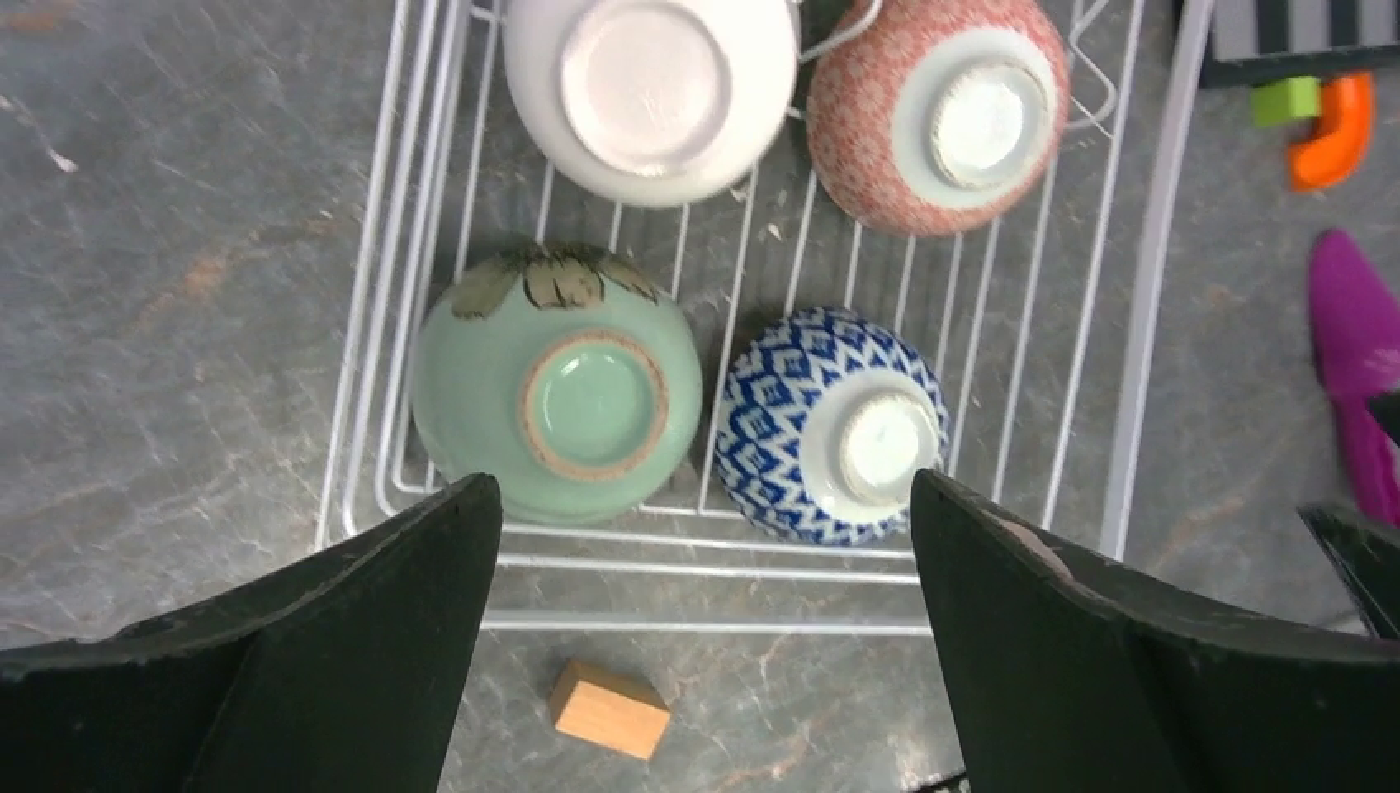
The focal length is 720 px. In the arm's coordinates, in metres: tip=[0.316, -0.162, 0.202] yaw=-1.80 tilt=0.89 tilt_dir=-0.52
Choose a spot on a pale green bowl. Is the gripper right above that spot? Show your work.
Pale green bowl: pixel (557, 362)
Where the gripper would land: (603, 440)
Offset right in the image ~ -0.016 m
Offset up in the image ~ 0.027 m
Image right, in the arm's axes = (cos(yaw), sin(yaw)) = (cos(-1.80), sin(-1.80)) = (-0.227, -0.974)
Image up, in the arm's axes = (-sin(yaw), cos(yaw)) = (0.974, -0.227)
Move = offset right * image right + offset up * image up = -0.016 * (-0.227, -0.974) + 0.027 * (0.974, -0.227) = (0.030, 0.009) m
Target = tip + move = (0.316, -0.162) + (0.030, 0.009) = (0.346, -0.153) m
Distance to move = sqrt(0.030**2 + 0.009**2) = 0.031 m
Lined up (within 0.02 m)? 0.031 >= 0.02, so no
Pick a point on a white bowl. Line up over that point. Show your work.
White bowl: pixel (649, 81)
Where the gripper would land: (603, 440)
Offset right in the image ~ 0.013 m
Offset up in the image ~ 0.117 m
Image right, in the arm's axes = (cos(yaw), sin(yaw)) = (cos(-1.80), sin(-1.80)) = (-0.227, -0.974)
Image up, in the arm's axes = (-sin(yaw), cos(yaw)) = (0.974, -0.227)
Move = offset right * image right + offset up * image up = 0.013 * (-0.227, -0.974) + 0.117 * (0.974, -0.227) = (0.111, -0.039) m
Target = tip + move = (0.316, -0.162) + (0.111, -0.039) = (0.427, -0.201) m
Distance to move = sqrt(0.111**2 + (-0.039)**2) = 0.118 m
Lined up already (within 0.02 m)? 0.118 >= 0.02, so no
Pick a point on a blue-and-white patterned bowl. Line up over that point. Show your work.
Blue-and-white patterned bowl: pixel (832, 417)
Where the gripper would land: (603, 440)
Offset right in the image ~ 0.099 m
Offset up in the image ~ 0.005 m
Image right, in the arm's axes = (cos(yaw), sin(yaw)) = (cos(-1.80), sin(-1.80)) = (-0.227, -0.974)
Image up, in the arm's axes = (-sin(yaw), cos(yaw)) = (0.974, -0.227)
Move = offset right * image right + offset up * image up = 0.099 * (-0.227, -0.974) + 0.005 * (0.974, -0.227) = (-0.018, -0.098) m
Target = tip + move = (0.316, -0.162) + (-0.018, -0.098) = (0.298, -0.260) m
Distance to move = sqrt((-0.018)**2 + (-0.098)**2) = 0.100 m
Lined up already (within 0.02 m)? 0.100 >= 0.02, so no
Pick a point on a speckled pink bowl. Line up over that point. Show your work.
Speckled pink bowl: pixel (940, 94)
Where the gripper would land: (603, 440)
Offset right in the image ~ 0.128 m
Offset up in the image ~ 0.128 m
Image right, in the arm's axes = (cos(yaw), sin(yaw)) = (cos(-1.80), sin(-1.80)) = (-0.227, -0.974)
Image up, in the arm's axes = (-sin(yaw), cos(yaw)) = (0.974, -0.227)
Move = offset right * image right + offset up * image up = 0.128 * (-0.227, -0.974) + 0.128 * (0.974, -0.227) = (0.096, -0.154) m
Target = tip + move = (0.316, -0.162) + (0.096, -0.154) = (0.412, -0.316) m
Distance to move = sqrt(0.096**2 + (-0.154)**2) = 0.181 m
Lined up already (within 0.02 m)? 0.181 >= 0.02, so no
